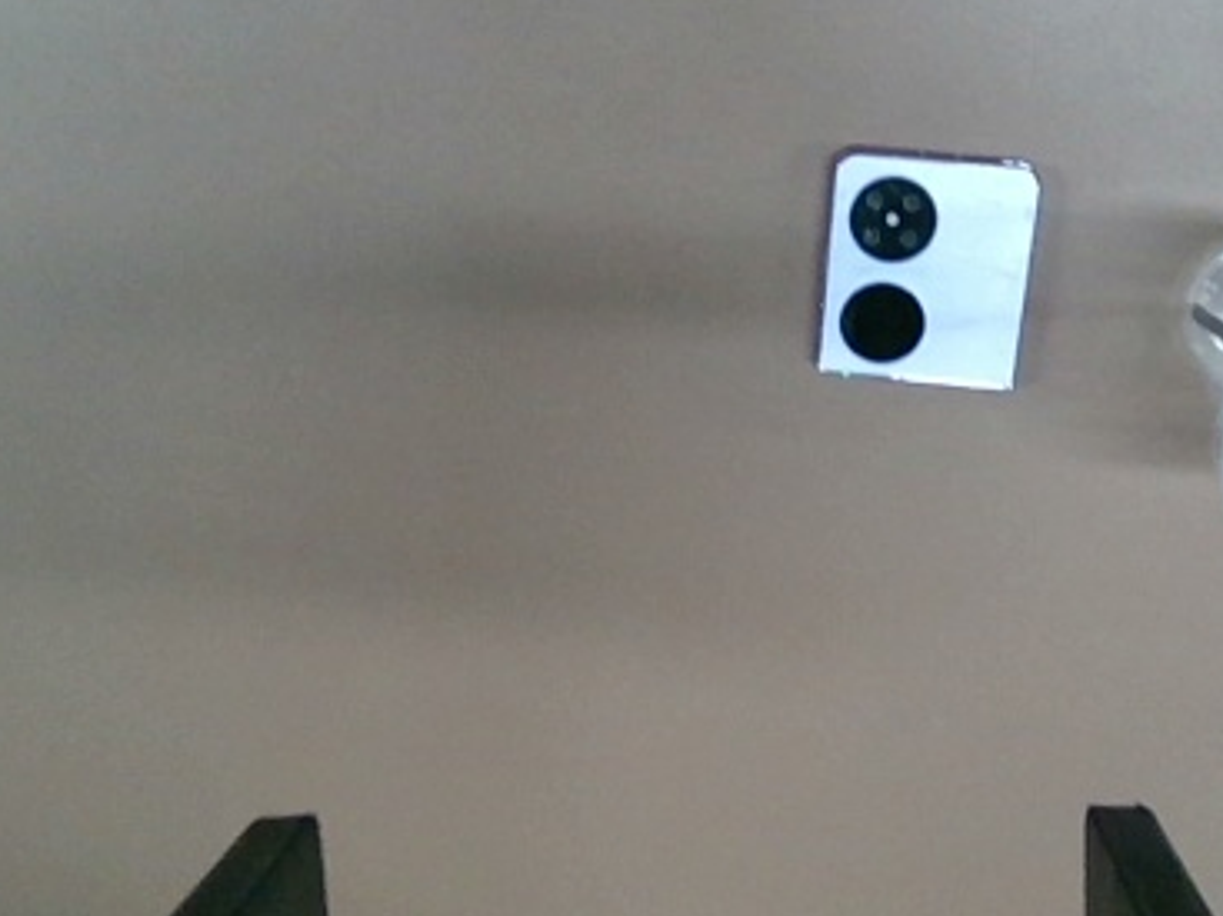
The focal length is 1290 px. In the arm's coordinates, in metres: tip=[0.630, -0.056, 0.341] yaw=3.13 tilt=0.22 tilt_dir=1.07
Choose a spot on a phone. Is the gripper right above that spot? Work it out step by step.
Phone: at (928, 271)
Going straight down, the gripper lands at: (848, 245)
Error right in the picture ≈ 0.030 m
Error up in the picture ≈ -0.010 m
Picture right, in the arm's axes = (cos(yaw), sin(yaw)) = (cos(3.13), sin(3.13)) = (-1.000, 0.012)
Picture up, in the arm's axes = (-sin(yaw), cos(yaw)) = (-0.012, -1.000)
Move = error right × picture right + error up × picture up = 0.030 × (-1.000, 0.012) + (-0.010) × (-0.012, -1.000) = (-0.030, 0.010) m
New position = tip + move = (0.630, -0.056) + (-0.030, 0.010) = (0.600, -0.046) m
Length of the move = √((-0.030)² + 0.010²) = 0.032 m
Lined up (within 0.02 m)? 0.032 ≥ 0.02, so no
